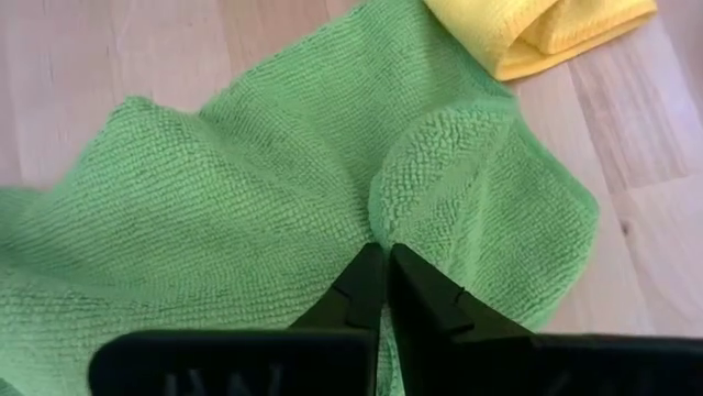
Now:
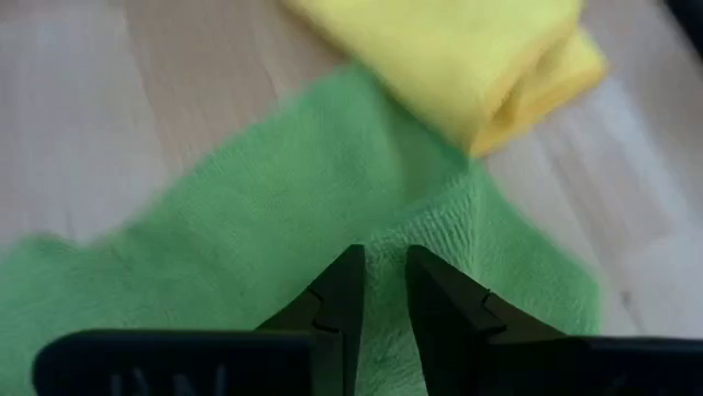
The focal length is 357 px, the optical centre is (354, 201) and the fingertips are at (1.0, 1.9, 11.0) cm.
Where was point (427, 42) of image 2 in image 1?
out of view
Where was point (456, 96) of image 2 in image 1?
[484, 24]
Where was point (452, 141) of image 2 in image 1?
[481, 64]
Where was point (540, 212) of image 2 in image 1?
[560, 142]
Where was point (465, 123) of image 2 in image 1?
[489, 52]
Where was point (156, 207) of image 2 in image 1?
[222, 95]
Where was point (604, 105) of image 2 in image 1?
[647, 45]
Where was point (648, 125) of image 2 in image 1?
[691, 72]
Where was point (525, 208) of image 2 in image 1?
[546, 137]
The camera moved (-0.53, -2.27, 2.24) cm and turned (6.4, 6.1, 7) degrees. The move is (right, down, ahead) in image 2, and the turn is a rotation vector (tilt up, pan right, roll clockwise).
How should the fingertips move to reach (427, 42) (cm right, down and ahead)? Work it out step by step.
In image 1: out of view, so can't triangulate
Depth ≈ 13.5 cm
Right of the camera = (x - centre x) × depth / focal length = (427 - 354) × 13.5 / 357 = 2.8 cm
Down from the camera = (y - centre y) × depth / focal length = (42 - 201) × 13.5 / 357 = -6.0 cm
Offset = (right, down, depth) - fingertips = (2.8, -6.0, 13.5) - (1.0, 1.9, 11.0) = (1.8, -7.9, 2.5) cm
Is that point where the fingertips would close? no
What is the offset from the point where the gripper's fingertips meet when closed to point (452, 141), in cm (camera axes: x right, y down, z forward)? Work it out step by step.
In image 1: (481, 64)
Lens distortion: small
With the camera's turn undone = (481, 64) rotated by (-6.4, -6.1, -7) degrees = (422, 100)
Shift in y = 100 - 141 = -41 px
Pixels from centre = 100 - 201 = -101 px
Depth = (focal length × move down - pixels from centre × move ahead) / shift = (357 × (-2.27) - (-101) × 2.24) / (-41) = (-810.39 - (-226.24)) / (-41) = -584.15 / (-41) = 14.2 cm
Right of the camera = (x - centre x) × depth / focal length = (452 - 354) × 14.2 / 357 = 3.9 cm
Down from the camera = (y - centre y) × depth / focal length = (141 - 201) × 14.2 / 357 = -2.4 cm
Offset = (right, down, depth) - fingertips = (3.9, -2.4, 14.2) - (1.0, 1.9, 11.0) = (2.9, -4.3, 3.2) cm
Is that point where the fingertips would close? no
